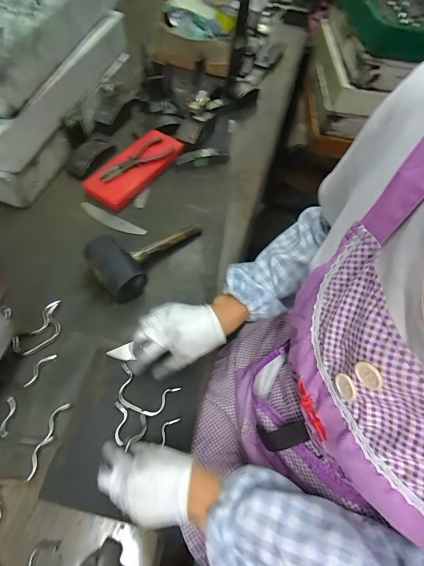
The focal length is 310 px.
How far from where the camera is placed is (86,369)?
1.577 feet

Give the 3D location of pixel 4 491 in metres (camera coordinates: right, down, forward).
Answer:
(-0.272, 0.271, 0.393)

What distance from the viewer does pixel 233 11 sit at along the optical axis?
40.34 inches

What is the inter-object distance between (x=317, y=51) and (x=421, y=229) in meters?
1.604

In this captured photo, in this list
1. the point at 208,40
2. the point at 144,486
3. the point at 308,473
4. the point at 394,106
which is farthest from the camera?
the point at 208,40

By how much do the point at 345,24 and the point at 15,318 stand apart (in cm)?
151.4

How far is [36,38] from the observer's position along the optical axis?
0.534 m

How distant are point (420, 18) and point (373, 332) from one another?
4.219ft

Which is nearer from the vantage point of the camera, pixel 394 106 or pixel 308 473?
pixel 394 106

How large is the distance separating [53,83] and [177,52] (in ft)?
1.536

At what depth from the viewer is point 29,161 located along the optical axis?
1.912ft

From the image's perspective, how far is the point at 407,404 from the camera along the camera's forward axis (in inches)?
8.16

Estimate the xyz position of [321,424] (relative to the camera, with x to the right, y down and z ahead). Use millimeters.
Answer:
(97, 127, 287)

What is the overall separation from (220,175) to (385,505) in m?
0.677

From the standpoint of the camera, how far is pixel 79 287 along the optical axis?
560 millimetres

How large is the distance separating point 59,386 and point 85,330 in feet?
0.312

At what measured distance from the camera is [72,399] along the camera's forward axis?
457 mm

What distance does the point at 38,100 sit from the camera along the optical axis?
55.7 cm

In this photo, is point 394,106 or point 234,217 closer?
point 394,106

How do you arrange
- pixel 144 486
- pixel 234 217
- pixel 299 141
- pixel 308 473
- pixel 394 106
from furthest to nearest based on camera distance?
pixel 299 141, pixel 234 217, pixel 308 473, pixel 144 486, pixel 394 106

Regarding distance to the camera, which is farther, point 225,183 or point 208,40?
point 208,40

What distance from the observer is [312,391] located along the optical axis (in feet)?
0.944

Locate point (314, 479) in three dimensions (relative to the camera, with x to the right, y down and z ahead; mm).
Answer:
(122, 238, 389)
